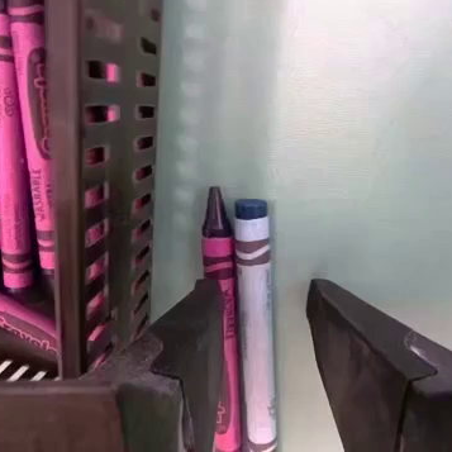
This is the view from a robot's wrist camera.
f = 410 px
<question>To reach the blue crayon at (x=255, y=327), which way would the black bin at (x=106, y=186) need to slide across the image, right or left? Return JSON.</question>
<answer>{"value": "right"}</answer>
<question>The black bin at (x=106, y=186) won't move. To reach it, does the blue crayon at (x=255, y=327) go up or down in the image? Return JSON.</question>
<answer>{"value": "up"}</answer>
